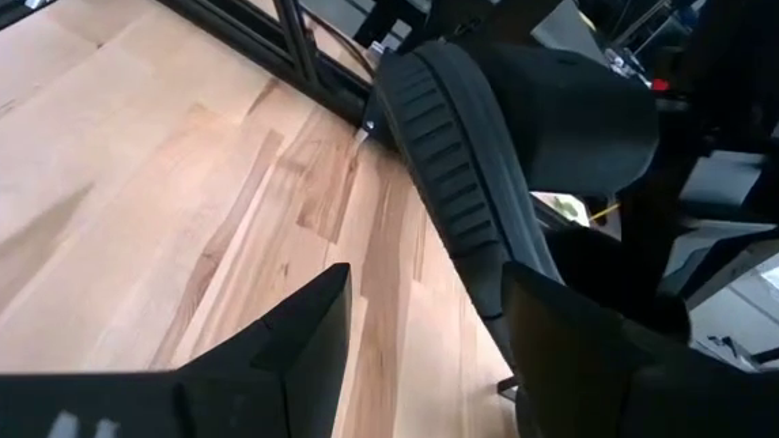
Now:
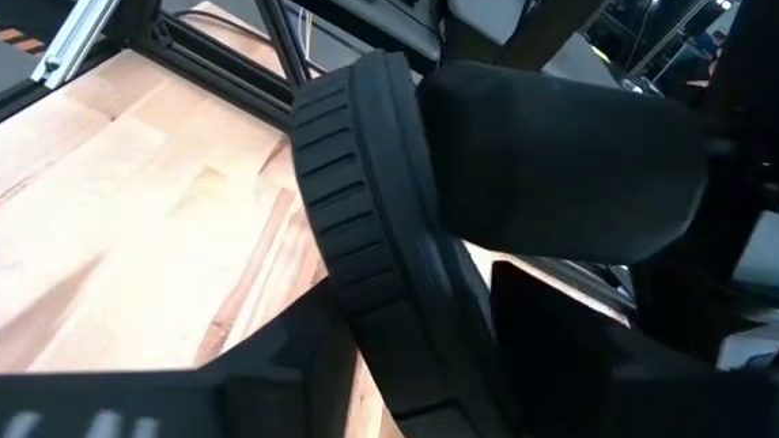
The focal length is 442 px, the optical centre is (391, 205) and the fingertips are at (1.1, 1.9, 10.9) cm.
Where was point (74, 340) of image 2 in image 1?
[69, 264]
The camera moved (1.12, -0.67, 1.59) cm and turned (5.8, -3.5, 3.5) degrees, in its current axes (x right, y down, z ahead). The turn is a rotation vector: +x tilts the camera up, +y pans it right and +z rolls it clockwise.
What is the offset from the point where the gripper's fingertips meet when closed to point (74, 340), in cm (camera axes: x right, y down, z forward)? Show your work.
Same point in image 1: (69, 264)
Lens distortion: small
Corrected for the turn = (69, 264) rotated by (-5.8, 3.5, -3.5) degrees = (108, 325)
Parallax in x = 108 - 74 = 34 px
Pixels from centre = 108 - 391 = -283 px
Depth = (focal length * move right - pixels from centre * move ahead) / parallax = (442 * 1.12 - (-283) * 1.59) / 34 = (495.04 - (-449.97)) / 34 = 945.01 / 34 = 27.8 cm
Right of the camera: about -20.2 cm
Down from the camera: about 8.6 cm
Offset = (right, down, depth) - fingertips = (-20.2, 8.6, 27.8) - (1.1, 1.9, 10.9) = (-21.3, 6.7, 16.9) cm
Between the fingers? no
